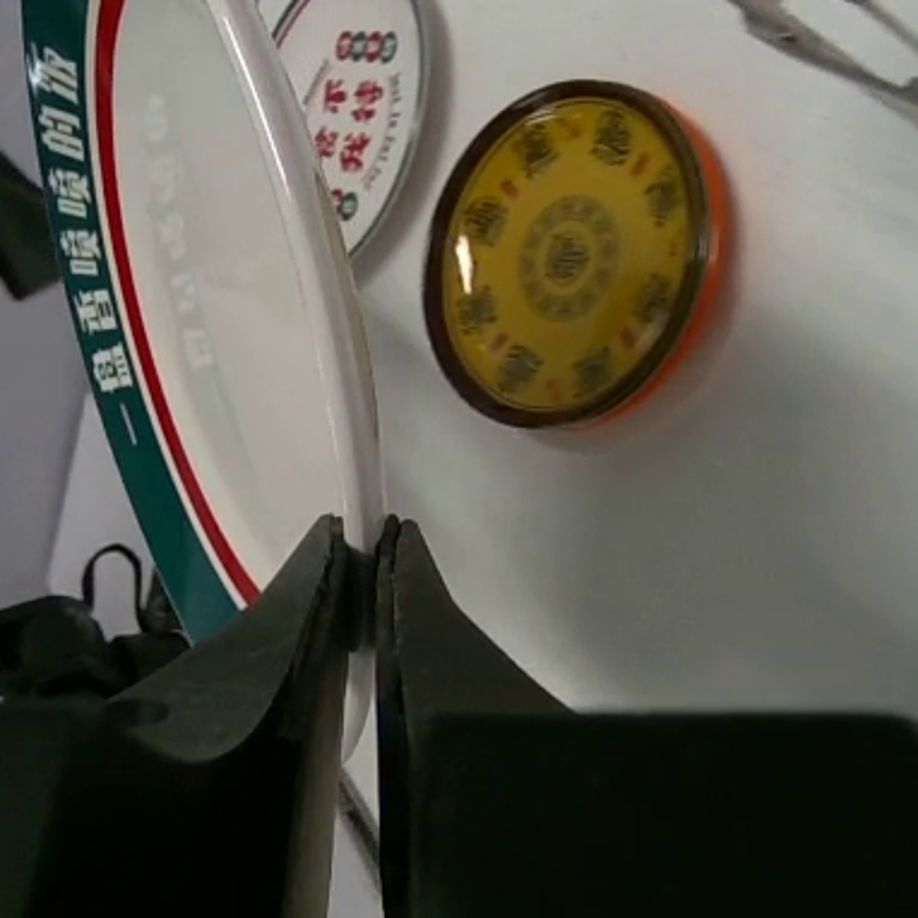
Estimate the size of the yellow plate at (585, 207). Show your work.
True size ≈ 14.6 cm
Opposite edges: (552, 424), (600, 83)
Apparent size = √((600 − 552)² + (424 − 83)²) = 344 px
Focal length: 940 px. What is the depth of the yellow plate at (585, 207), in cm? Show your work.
Depth = focal length × true size / apparent size = 940 × 14.6 / 344 = 39.9 cm
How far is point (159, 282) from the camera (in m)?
0.25
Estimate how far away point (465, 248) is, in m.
0.46
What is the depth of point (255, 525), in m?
0.23
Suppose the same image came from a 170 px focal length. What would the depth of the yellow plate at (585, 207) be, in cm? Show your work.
Depth = focal length × true size / apparent size = 170 × 14.6 / 344 = 7.2 cm
